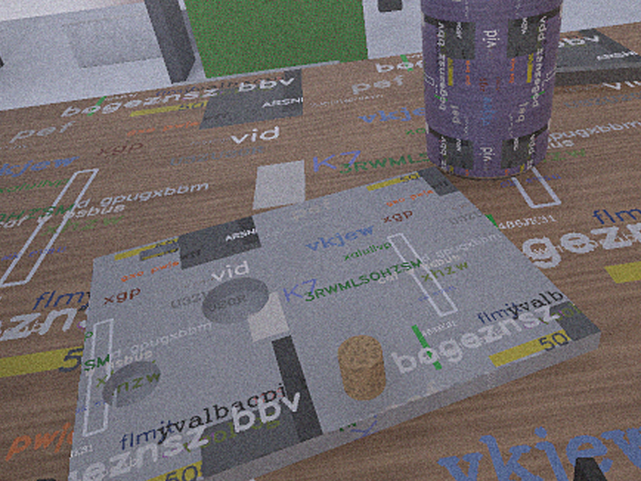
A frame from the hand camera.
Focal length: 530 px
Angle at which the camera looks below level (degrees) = 36
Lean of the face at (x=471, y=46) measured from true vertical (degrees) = 0
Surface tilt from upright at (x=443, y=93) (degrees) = 0
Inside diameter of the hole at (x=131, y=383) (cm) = 2
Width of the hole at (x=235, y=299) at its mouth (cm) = 3
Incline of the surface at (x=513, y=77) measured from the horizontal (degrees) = 90
